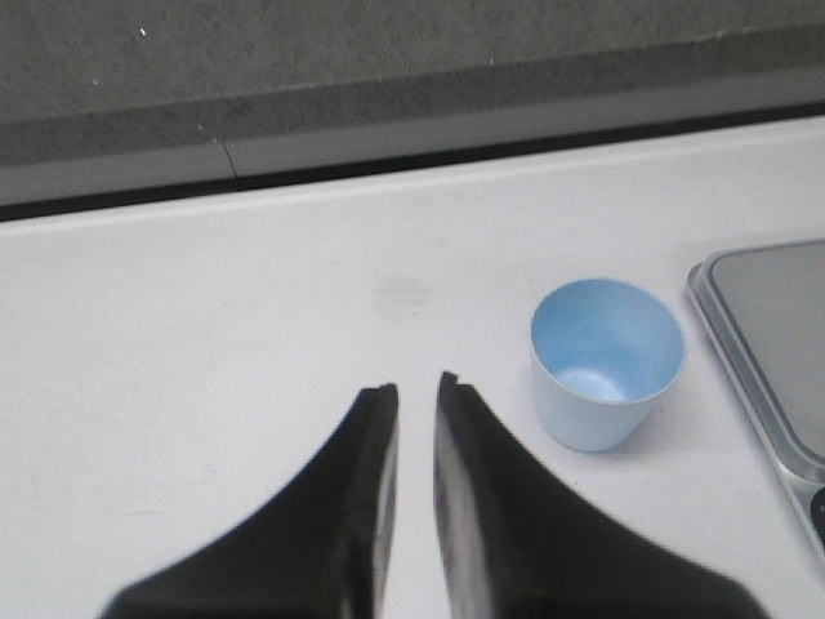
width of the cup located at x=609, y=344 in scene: 7.1cm
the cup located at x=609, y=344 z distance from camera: 37.1cm
